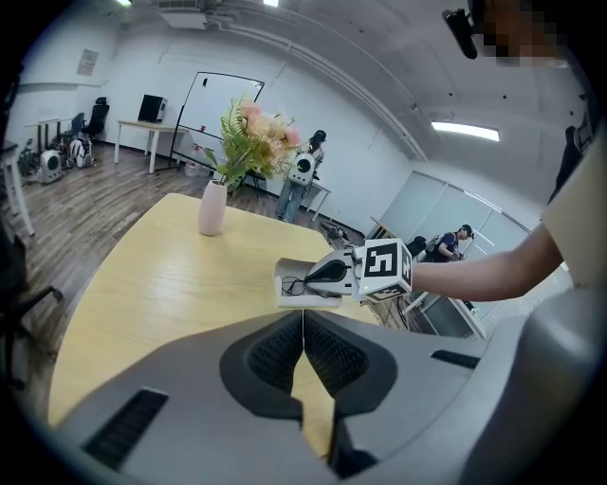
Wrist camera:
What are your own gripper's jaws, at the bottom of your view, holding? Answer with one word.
Nothing
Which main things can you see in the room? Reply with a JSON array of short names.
["table", "vase", "flowers", "whiteboard", "people", "office chair", "desk", "ceiling light", "black-and-white marker cube"]
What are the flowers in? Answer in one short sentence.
The flowers are in a pale pink vase.
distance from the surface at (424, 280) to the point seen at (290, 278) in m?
0.27 m
